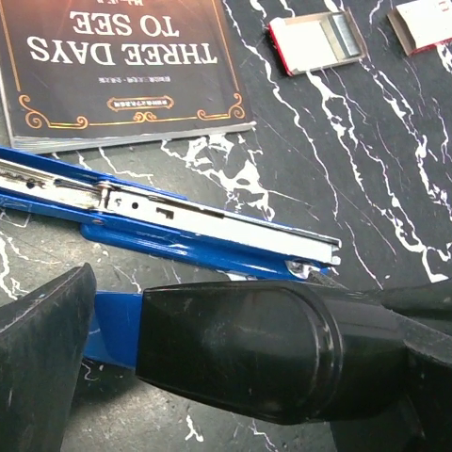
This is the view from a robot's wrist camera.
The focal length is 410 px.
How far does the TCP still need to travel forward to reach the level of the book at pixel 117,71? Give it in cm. 13.4 centimetres along the approach axis.
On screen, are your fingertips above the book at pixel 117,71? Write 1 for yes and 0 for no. 0.
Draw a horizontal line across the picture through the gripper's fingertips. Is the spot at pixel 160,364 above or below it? The spot at pixel 160,364 appears below the gripper's fingertips in the picture.
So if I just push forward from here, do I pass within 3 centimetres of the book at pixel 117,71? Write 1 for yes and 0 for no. 0
